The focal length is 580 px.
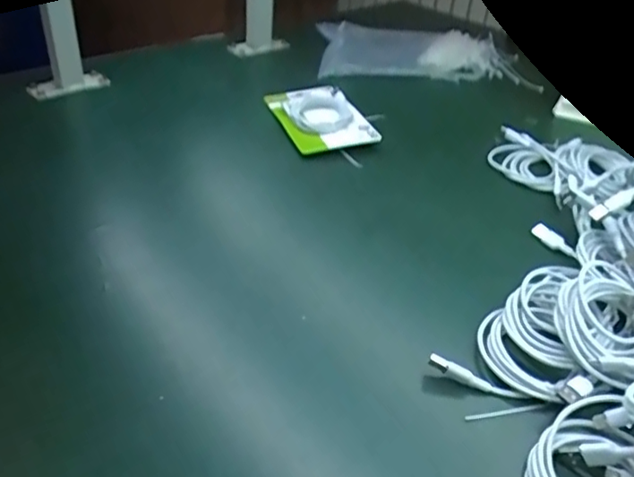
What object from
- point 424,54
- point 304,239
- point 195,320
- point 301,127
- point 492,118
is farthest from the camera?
point 424,54

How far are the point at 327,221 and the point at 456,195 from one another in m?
0.142

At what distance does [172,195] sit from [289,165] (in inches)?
5.32

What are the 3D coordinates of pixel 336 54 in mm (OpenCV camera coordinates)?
(28, -266, 845)

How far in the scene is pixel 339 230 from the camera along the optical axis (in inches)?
24.25

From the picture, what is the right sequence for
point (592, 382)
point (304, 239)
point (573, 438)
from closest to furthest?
1. point (573, 438)
2. point (592, 382)
3. point (304, 239)

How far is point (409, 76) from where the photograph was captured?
2.755 ft

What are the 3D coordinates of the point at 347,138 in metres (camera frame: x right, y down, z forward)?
(0.035, -0.114, 0.666)

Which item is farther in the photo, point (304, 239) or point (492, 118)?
point (492, 118)

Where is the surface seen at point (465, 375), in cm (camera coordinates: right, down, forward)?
(10.4, 9.6, 41.1)

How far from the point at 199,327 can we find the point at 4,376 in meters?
0.233

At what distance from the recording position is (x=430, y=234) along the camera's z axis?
612 mm

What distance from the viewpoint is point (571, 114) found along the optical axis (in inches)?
30.88

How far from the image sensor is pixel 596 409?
0.376m

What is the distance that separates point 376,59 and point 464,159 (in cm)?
27.2

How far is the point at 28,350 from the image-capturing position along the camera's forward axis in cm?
55.0

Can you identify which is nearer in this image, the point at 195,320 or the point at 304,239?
the point at 195,320

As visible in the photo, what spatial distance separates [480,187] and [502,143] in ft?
0.368

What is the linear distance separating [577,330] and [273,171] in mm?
352

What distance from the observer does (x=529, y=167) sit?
0.665 metres

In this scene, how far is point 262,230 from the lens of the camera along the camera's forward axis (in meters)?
0.608

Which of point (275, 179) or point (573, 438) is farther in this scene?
point (275, 179)

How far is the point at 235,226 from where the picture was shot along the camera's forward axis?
60.6 cm
